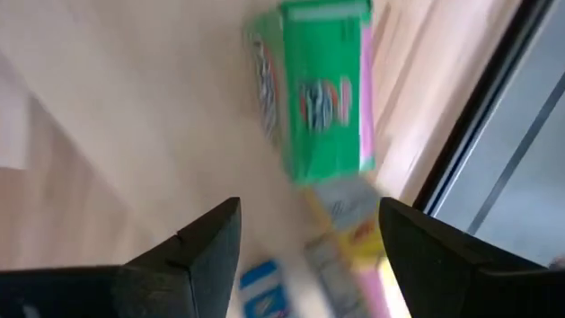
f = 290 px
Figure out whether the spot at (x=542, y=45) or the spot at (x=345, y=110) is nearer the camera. The spot at (x=345, y=110)
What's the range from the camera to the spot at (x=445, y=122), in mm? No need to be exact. 328 mm
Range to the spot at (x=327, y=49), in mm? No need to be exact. 104 mm
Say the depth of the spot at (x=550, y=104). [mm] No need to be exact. 349 mm
